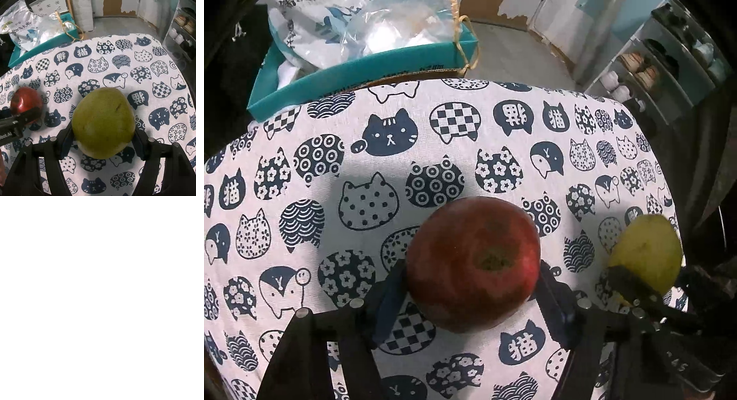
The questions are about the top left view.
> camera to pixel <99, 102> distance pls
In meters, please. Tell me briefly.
Pixel <99, 102> lies at roughly 0.079 m from the camera.
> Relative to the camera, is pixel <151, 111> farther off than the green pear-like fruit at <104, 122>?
Yes
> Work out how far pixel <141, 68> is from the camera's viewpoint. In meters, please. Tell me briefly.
The depth of pixel <141, 68> is 0.166 m.
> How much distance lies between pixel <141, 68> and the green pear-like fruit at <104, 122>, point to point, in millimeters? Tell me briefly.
The 3D distance between pixel <141, 68> and the green pear-like fruit at <104, 122> comes to 146 mm.
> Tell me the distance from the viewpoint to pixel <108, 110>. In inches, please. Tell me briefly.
Looking through the camera, pixel <108, 110> is about 3.0 in away.
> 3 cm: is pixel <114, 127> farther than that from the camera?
Yes
